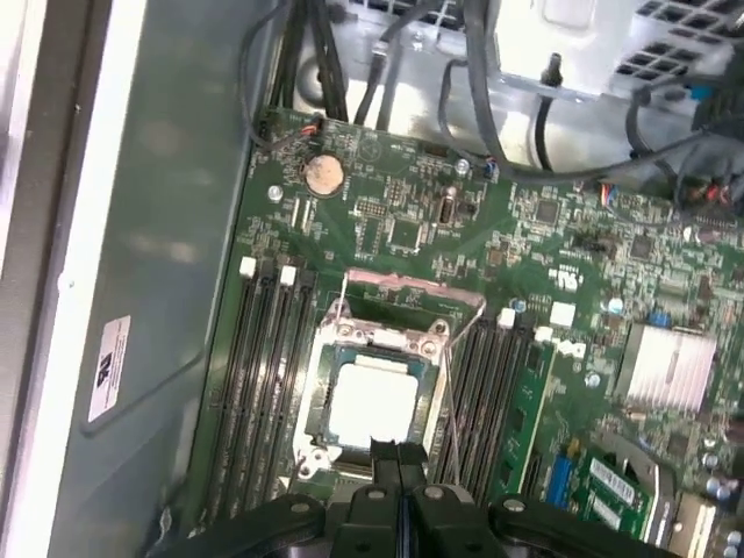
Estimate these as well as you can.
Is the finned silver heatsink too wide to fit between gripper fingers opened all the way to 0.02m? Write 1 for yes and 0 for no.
1
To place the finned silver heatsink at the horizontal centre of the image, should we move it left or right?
Left
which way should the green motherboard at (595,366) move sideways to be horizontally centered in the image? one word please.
Left
